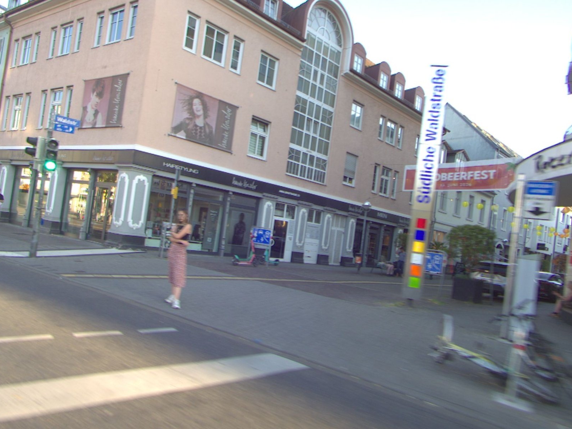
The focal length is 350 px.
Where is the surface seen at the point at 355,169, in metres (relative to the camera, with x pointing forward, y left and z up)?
(22.26, -4.31, 2.69)

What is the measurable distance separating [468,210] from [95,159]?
3055 cm

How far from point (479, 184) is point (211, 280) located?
14.9m

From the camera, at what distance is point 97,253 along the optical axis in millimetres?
11762

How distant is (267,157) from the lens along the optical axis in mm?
17710

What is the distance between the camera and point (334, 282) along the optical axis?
43.1 ft

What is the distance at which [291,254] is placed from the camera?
19115 millimetres

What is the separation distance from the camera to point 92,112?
49.5 feet

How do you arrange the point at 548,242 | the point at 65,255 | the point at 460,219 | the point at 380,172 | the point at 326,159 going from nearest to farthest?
the point at 65,255 < the point at 326,159 < the point at 380,172 < the point at 460,219 < the point at 548,242

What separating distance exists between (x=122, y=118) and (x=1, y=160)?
976 cm

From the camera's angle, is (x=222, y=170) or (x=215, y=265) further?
(x=222, y=170)

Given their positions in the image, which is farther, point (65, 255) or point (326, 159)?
point (326, 159)

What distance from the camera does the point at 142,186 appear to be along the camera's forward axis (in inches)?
536

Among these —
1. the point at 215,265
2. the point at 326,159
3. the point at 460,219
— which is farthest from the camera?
the point at 460,219

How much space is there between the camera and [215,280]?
30.5 feet

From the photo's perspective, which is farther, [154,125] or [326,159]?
[326,159]

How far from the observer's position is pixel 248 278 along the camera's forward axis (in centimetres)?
1051

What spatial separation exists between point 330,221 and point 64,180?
45.4 feet

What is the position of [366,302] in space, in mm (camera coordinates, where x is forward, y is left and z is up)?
(9175, -2088, -2209)

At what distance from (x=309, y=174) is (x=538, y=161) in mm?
11438

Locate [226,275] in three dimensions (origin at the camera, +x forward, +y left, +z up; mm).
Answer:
(10716, 1812, -1795)

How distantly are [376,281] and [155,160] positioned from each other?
10542 millimetres

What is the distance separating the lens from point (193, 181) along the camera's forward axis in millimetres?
15153
